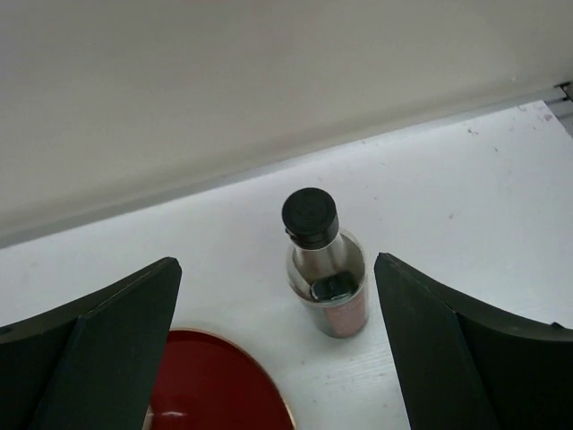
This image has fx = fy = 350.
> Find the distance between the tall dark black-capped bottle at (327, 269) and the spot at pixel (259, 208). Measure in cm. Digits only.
28.1
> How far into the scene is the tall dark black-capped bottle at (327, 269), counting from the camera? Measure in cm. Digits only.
23.6
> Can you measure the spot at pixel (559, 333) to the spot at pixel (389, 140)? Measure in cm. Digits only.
48.5
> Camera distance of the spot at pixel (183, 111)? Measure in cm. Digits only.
43.4
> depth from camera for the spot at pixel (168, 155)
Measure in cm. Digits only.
49.8
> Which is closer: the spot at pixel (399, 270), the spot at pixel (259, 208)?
spot at pixel (399, 270)
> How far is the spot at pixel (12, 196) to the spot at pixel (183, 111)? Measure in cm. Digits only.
30.7
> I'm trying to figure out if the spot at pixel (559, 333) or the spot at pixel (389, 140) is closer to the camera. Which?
spot at pixel (559, 333)
